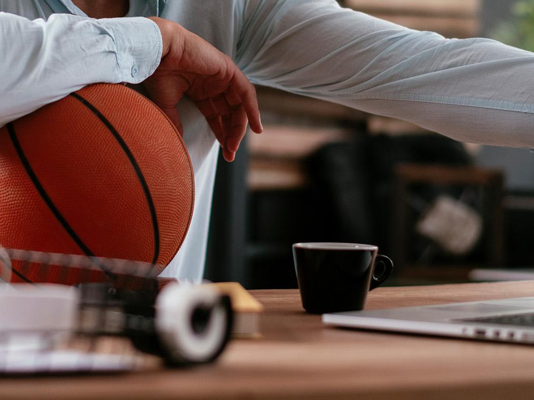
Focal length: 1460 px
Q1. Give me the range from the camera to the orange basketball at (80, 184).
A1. 1.57 m

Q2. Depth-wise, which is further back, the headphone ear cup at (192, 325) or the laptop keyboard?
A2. the laptop keyboard

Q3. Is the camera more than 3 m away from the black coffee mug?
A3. no

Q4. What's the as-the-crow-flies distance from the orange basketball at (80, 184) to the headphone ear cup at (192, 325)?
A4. 0.52 m

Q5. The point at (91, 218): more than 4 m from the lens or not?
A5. no

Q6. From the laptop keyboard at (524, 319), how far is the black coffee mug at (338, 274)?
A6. 0.19 m

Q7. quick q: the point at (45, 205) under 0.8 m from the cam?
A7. no

